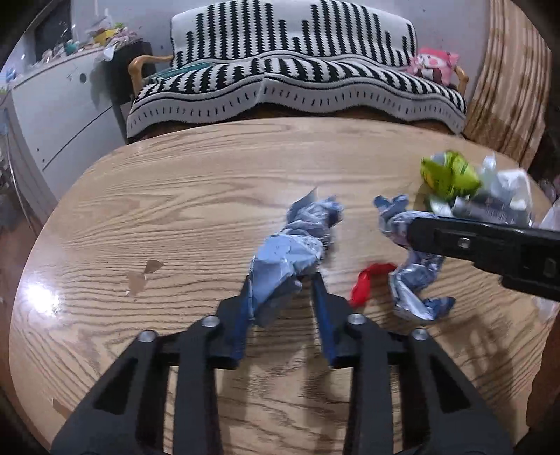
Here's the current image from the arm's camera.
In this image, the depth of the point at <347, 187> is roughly 218 mm.
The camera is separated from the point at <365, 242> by 173 mm.
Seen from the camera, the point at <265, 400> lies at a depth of 99 mm.
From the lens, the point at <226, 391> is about 102 mm away.
